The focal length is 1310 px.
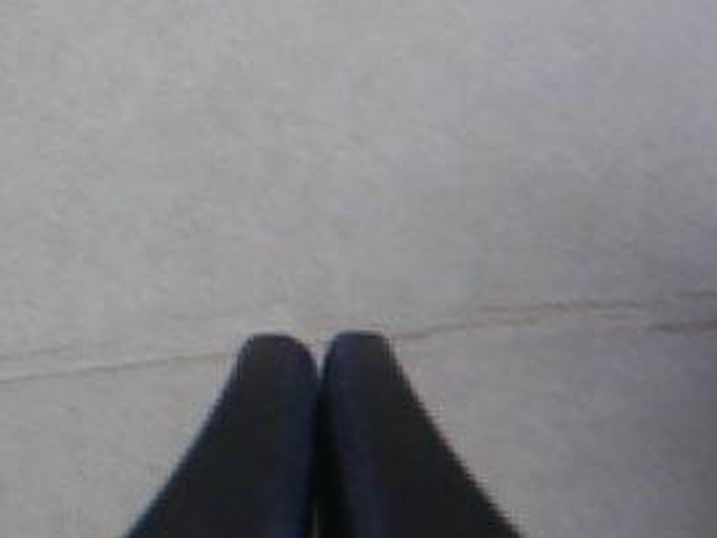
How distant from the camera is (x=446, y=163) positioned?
0.762ft

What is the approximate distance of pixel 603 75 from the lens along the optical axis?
226 mm

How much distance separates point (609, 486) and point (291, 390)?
13.9cm

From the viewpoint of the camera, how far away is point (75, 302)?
0.246 m

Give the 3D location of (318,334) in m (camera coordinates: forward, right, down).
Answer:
(0.240, -0.007, 0.012)

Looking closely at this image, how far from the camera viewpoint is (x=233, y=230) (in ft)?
0.787

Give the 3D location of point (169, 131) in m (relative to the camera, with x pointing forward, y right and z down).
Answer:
(0.240, -0.035, -0.025)

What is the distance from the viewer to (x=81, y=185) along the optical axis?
24.4 cm

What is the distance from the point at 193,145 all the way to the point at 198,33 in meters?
0.021

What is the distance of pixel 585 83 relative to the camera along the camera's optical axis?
227 millimetres

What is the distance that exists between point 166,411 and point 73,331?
0.075ft

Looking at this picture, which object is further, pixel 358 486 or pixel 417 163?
pixel 417 163

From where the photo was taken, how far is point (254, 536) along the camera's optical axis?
0.087m

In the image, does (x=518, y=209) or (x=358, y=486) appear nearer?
(x=358, y=486)

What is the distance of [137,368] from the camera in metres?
0.246

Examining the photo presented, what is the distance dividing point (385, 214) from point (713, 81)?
0.060 meters

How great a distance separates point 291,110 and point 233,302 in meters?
0.037

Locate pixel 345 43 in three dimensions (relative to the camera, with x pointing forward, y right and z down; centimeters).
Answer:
(23.3, -0.2, -4.0)

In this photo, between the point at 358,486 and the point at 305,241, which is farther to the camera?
the point at 305,241

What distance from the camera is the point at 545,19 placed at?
227 mm
